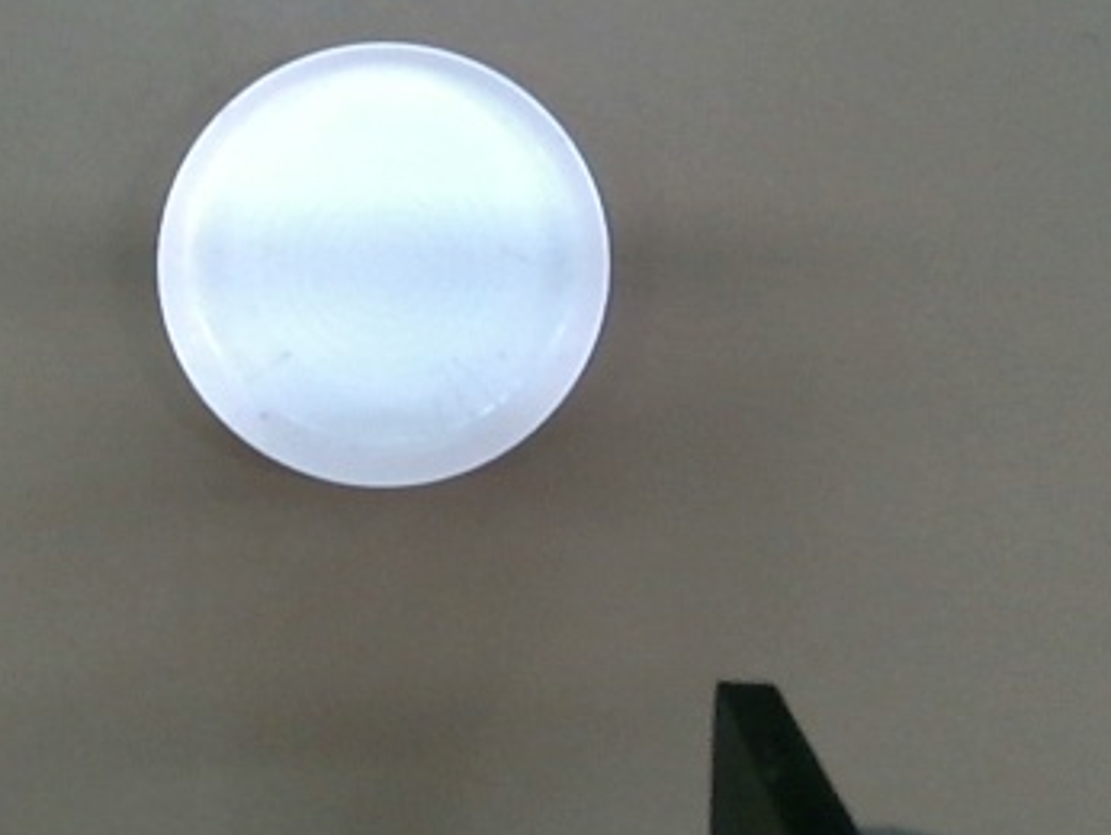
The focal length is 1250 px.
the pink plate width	186 mm.
